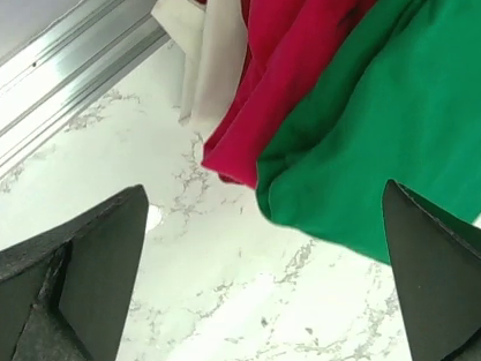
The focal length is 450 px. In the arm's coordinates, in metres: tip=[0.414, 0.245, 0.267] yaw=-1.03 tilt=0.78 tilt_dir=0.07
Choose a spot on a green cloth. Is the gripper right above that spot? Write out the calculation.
Green cloth: pixel (453, 77)
Spot straight below the gripper: (141, 107)
Error right in the image ≈ 0.131 m
Error up in the image ≈ 0.032 m
Image right, in the arm's axes = (cos(yaw), sin(yaw)) = (cos(-1.03), sin(-1.03)) = (0.515, -0.857)
Image up, in the arm's axes = (-sin(yaw), cos(yaw)) = (0.857, 0.515)
Move = error right × image right + error up × image up = 0.131 × (0.515, -0.857) + 0.032 × (0.857, 0.515) = (0.095, -0.096) m
Goal = tip + move = (0.414, 0.245) + (0.095, -0.096) = (0.509, 0.149) m
Length of the move = √(0.095² + (-0.096)²) = 0.135 m
Lined up (within 0.02 m)? 0.135 ≥ 0.02, so no
